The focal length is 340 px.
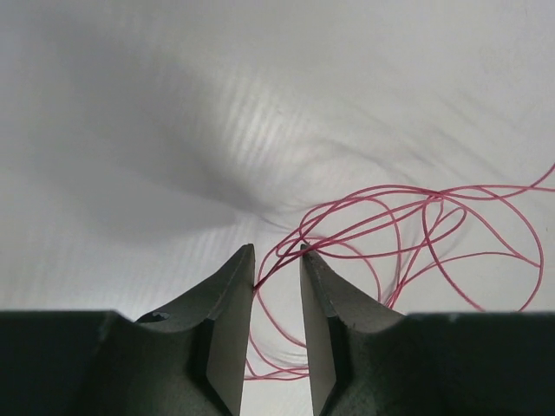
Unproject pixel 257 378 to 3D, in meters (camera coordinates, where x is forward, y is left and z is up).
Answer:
(0.215, 0.007, -0.102)

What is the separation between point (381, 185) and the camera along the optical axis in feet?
0.601

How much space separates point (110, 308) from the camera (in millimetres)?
172

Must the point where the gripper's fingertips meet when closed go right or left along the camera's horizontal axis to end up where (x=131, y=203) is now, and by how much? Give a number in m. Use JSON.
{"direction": "left", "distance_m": 0.058}

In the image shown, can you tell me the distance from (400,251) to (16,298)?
20.2 centimetres

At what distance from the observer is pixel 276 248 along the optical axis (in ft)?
0.589

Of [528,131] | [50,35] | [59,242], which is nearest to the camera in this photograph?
[50,35]

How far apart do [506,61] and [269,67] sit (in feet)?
0.440

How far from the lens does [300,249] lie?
18.4 centimetres

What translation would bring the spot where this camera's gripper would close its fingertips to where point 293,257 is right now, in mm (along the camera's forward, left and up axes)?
(36, -15, -5)

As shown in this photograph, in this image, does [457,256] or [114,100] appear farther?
[457,256]

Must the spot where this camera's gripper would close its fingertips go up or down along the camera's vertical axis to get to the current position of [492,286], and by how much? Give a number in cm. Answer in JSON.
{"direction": "down", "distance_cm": 3.4}

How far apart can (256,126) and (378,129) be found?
64 mm

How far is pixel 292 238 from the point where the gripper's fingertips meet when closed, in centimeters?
3.5

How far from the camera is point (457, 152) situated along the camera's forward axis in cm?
19.0

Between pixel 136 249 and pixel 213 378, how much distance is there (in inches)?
4.29

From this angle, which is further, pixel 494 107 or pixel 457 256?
pixel 457 256

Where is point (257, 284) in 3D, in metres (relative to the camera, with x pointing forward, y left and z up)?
(0.184, 0.006, -0.037)

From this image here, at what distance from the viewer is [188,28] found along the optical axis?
0.421 feet

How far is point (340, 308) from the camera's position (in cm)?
7.7

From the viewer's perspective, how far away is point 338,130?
0.163 meters

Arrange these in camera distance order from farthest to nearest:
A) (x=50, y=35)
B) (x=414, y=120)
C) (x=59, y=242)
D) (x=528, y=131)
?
1. (x=528, y=131)
2. (x=414, y=120)
3. (x=59, y=242)
4. (x=50, y=35)

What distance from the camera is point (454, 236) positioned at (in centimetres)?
21.5

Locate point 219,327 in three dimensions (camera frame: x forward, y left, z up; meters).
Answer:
(0.069, 0.010, -0.022)

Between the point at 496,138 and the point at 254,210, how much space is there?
0.151 metres
